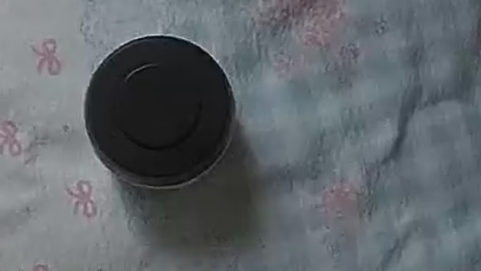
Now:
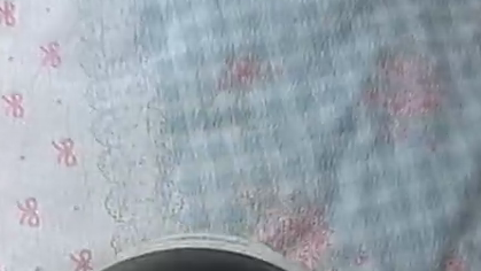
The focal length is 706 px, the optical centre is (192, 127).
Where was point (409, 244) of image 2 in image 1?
[438, 12]
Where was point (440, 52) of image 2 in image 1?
out of view
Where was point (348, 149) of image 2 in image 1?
out of view
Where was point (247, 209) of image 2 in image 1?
out of view
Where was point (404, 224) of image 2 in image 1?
out of view
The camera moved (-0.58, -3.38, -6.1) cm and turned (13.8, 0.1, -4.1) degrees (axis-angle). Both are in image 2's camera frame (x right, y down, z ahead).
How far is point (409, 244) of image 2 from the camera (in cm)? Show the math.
Same point in image 1: (438, 12)
Lens distortion: too large to triangulate
Depth by eye: about 36.1 cm
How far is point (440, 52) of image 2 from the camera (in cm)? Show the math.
Same point in image 1: out of view, so can't triangulate
Depth by eye: about 41.0 cm
